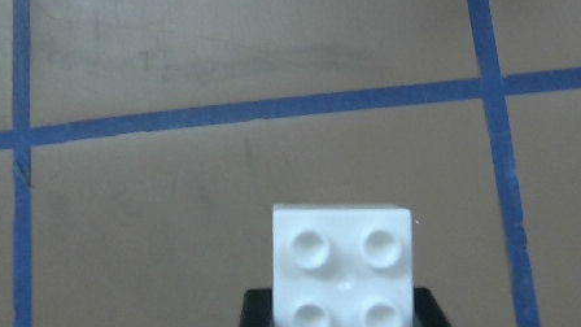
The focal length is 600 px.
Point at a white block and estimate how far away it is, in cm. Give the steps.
Location: (341, 288)
Edges: (274, 278), (411, 278)
Size in the image = 411 - 274 = 137 px
Actual size ≈ 3.1 cm
Distance = focal length * actual size / size in the image = 600 * 3.1 / 137 = 13.6 cm
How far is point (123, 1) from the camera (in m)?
0.319
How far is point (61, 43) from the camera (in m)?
0.320
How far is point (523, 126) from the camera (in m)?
0.277
